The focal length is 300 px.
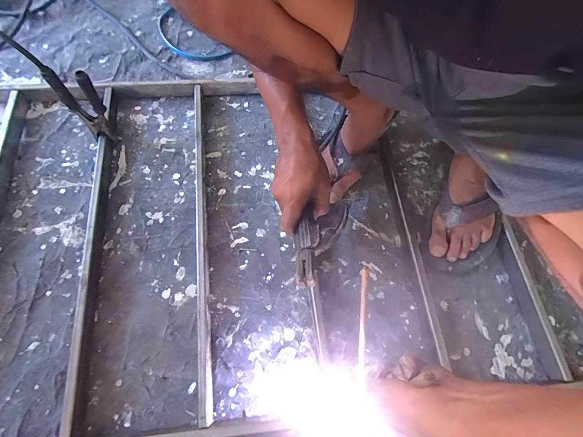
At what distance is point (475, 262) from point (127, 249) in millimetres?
597

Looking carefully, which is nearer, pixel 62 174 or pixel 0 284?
pixel 0 284

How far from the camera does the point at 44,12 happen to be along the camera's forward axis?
0.734 m

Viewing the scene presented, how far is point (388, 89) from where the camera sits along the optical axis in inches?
14.60

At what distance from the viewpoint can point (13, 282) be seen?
1.593ft

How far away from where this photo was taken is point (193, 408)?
1.430ft

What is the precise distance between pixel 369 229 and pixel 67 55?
769 mm

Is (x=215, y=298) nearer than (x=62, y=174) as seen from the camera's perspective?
Yes

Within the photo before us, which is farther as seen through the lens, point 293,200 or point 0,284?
point 0,284

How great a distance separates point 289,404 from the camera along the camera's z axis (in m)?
0.441

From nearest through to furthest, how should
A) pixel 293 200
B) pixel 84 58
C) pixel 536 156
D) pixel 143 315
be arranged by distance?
pixel 536 156 → pixel 293 200 → pixel 143 315 → pixel 84 58

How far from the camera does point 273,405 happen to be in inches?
17.31

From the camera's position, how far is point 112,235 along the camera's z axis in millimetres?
524

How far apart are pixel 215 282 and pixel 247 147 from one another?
0.274 m

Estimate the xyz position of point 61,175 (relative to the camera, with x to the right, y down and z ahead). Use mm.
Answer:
(-428, -80, 564)

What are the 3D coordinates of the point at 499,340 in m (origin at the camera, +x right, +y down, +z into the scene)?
(0.337, 0.199, 0.490)

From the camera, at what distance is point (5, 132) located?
0.570 metres

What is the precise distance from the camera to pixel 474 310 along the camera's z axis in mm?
496

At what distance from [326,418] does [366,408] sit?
0.059 metres

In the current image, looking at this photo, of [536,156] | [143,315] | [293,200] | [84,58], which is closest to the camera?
[536,156]

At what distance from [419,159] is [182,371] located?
1.856ft

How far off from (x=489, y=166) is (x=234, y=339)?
1.394ft

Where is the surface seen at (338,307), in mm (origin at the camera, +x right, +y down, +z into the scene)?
(77, 145, 495)
